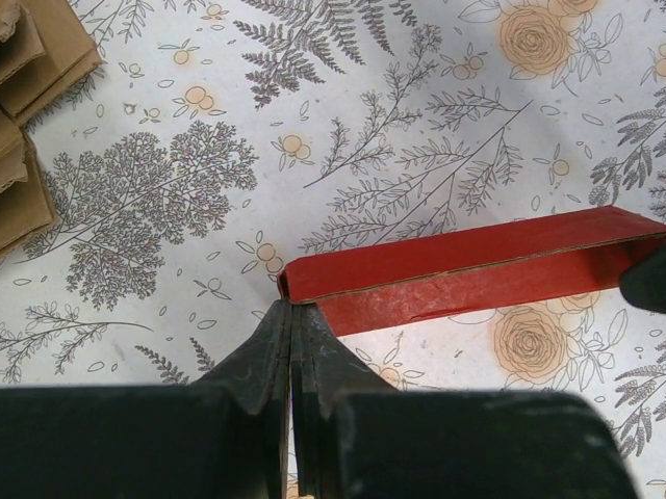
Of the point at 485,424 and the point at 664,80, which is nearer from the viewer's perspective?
the point at 485,424

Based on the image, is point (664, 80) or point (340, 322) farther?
point (664, 80)

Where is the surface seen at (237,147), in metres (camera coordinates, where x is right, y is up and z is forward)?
(-0.052, 0.056, 0.241)

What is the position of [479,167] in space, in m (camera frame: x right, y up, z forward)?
(0.080, 0.045, 0.252)

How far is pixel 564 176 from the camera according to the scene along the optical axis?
25.6 cm

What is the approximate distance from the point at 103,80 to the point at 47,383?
16.4 cm

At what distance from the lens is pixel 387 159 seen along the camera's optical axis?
0.247 metres

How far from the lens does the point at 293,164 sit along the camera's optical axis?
9.54 inches

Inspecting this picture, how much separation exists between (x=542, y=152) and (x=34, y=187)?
264mm

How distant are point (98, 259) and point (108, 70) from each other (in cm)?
10.6

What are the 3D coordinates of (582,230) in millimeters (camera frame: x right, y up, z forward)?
(82, 6, 153)

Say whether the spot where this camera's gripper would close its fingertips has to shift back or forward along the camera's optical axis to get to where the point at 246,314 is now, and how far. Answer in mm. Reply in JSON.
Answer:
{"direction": "forward", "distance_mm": 80}

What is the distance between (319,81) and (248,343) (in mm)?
189

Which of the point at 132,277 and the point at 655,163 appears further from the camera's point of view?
the point at 655,163

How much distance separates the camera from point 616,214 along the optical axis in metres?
0.161

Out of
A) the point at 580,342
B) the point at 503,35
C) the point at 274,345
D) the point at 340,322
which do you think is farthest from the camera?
the point at 503,35

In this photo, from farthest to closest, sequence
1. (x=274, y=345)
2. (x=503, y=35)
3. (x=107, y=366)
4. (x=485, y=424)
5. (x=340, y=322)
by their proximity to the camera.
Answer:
1. (x=503, y=35)
2. (x=107, y=366)
3. (x=340, y=322)
4. (x=274, y=345)
5. (x=485, y=424)

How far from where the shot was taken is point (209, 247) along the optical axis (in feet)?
0.761

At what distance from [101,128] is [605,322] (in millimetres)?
291

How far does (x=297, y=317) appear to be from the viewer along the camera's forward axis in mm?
122

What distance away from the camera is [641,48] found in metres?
0.271

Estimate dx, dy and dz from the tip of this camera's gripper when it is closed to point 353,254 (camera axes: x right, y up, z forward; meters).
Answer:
(0.018, 0.019, 0.006)

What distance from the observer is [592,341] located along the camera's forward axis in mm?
244

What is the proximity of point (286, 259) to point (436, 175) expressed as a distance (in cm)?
9.4

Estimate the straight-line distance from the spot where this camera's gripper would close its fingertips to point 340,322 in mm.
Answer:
16

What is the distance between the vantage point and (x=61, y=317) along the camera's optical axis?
220 millimetres

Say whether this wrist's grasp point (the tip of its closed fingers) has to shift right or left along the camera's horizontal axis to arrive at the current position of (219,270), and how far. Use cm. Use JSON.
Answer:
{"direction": "left", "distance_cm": 4.8}
